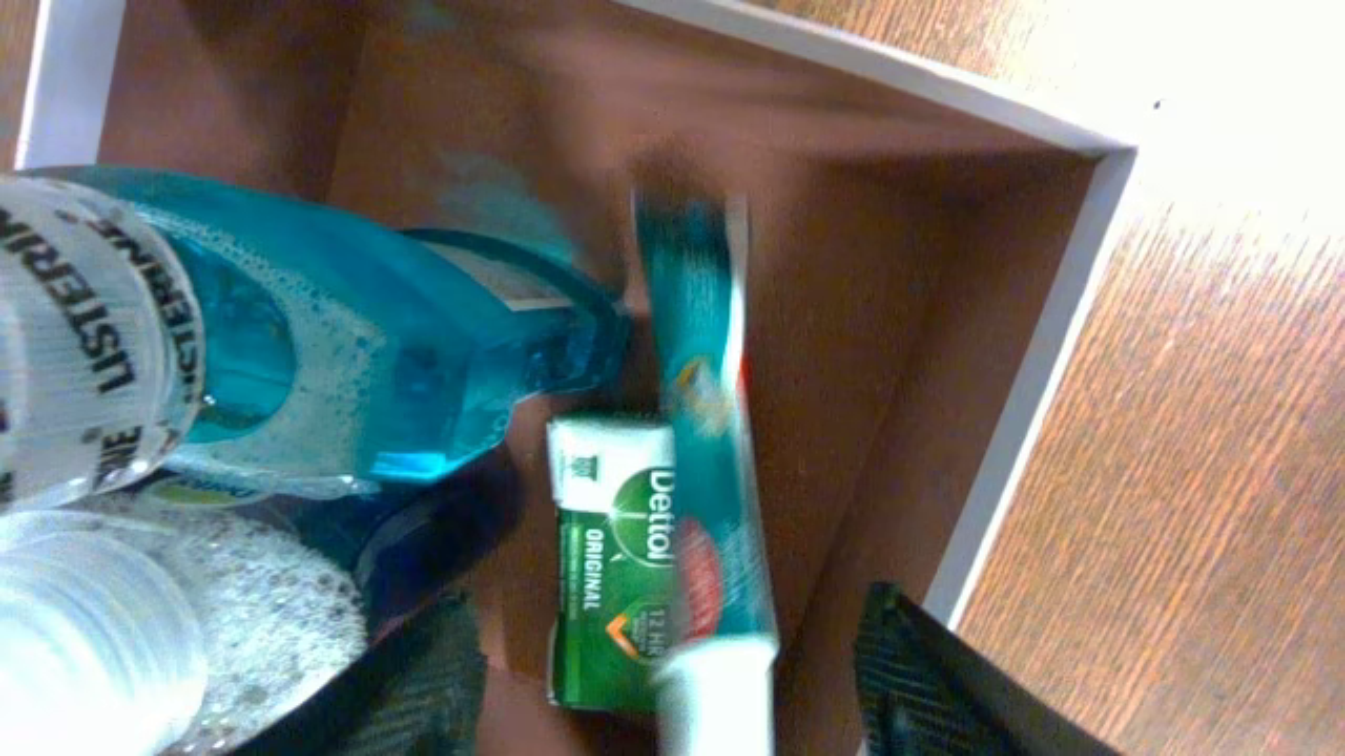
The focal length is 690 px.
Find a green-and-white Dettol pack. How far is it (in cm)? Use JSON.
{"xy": [610, 450], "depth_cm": 18.6}
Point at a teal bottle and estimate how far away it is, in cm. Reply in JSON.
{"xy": [389, 332], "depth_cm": 8.3}
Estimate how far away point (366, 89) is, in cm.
21.0
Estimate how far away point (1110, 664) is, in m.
0.207
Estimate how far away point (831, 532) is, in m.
0.211
